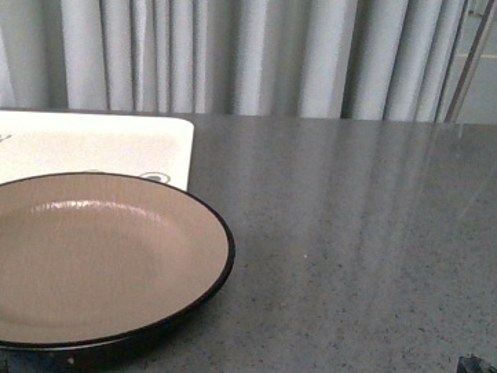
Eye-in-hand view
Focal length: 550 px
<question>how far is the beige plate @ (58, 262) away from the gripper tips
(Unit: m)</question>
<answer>0.312 m</answer>
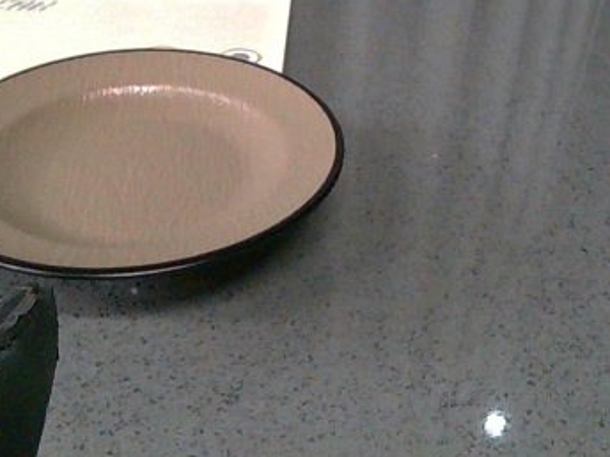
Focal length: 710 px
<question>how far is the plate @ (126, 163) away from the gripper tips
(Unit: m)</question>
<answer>0.311 m</answer>
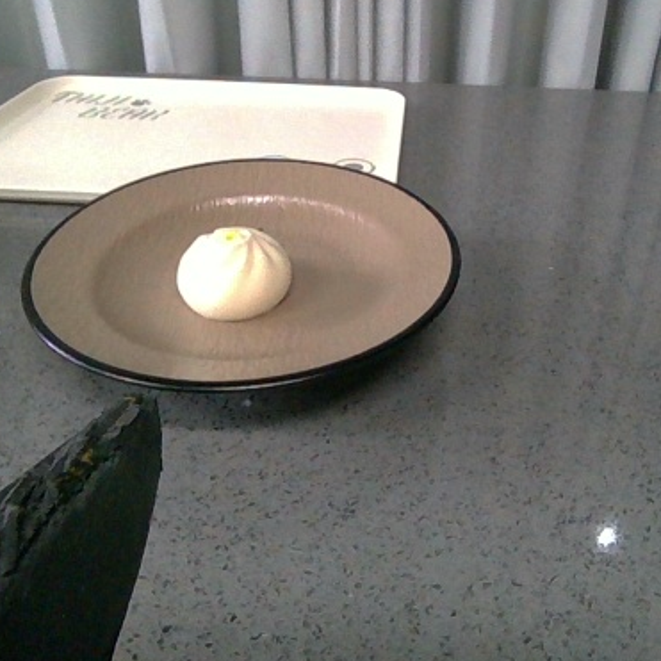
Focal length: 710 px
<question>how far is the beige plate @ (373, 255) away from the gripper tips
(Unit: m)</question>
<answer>0.301 m</answer>
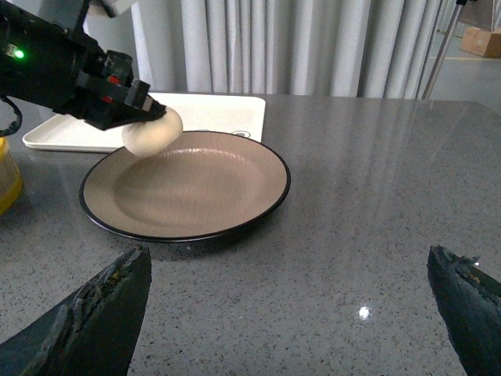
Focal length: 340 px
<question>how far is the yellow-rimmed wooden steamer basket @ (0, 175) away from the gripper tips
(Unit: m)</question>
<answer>0.405 m</answer>
